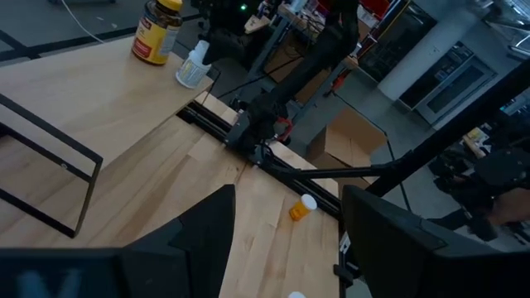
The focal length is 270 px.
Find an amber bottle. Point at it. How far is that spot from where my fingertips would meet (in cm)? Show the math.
Where the fingertips would meet: at (291, 198), depth ≈ 11.0 cm
Amber bottle: at (157, 31), depth ≈ 50.9 cm
Forward = object depth − fingertip depth = 50.9 − 11.0 = 39.9 cm
Right of the fingertips ≈ -21.9 cm
Down from the fingertips ≈ -24.9 cm
Total distance = √(forward² + right² + down²) = √(39.9² + (-21.9)² + (-24.9)²) = 51.9 cm
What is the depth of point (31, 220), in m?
0.388
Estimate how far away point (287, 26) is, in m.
2.324
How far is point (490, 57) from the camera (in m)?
5.123
